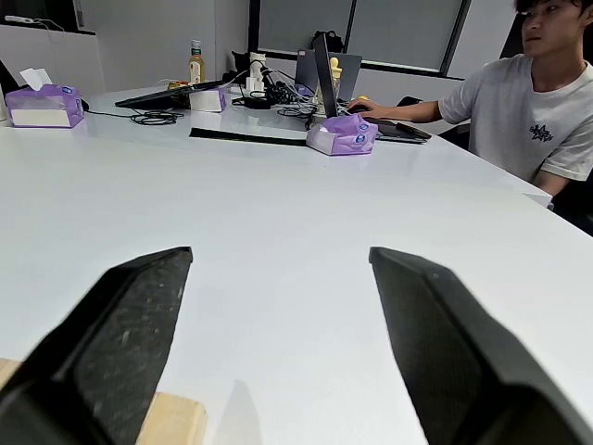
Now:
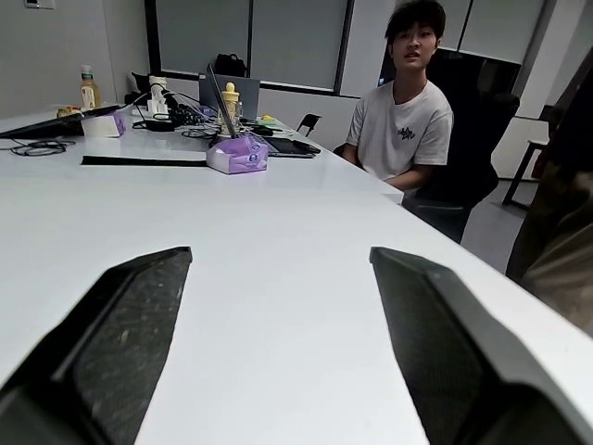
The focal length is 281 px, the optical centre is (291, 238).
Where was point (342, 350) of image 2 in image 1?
hidden
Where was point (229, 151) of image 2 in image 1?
[334, 130]
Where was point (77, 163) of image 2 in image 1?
[186, 135]
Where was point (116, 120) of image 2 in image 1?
[219, 95]
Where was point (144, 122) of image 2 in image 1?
[242, 99]
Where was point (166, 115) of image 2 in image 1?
[262, 93]
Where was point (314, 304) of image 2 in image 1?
hidden
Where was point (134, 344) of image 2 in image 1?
on the gripper
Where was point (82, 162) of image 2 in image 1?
[190, 134]
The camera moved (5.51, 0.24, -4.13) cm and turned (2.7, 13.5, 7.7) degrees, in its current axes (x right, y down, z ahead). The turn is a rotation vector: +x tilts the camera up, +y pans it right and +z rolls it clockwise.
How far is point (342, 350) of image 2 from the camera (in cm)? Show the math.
Same point in image 1: hidden, so can't triangulate
Depth ~ 20.8 cm
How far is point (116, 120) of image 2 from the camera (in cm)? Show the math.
Same point in image 1: (219, 95)
Lens distortion: small
Without the rotation = (219, 95) rotated by (-2.7, -13.5, -7.7) degrees = (125, 114)
Shift in x = 125 - 116 = 9 px, too small to triangulate
Depth ~ 72.3 cm
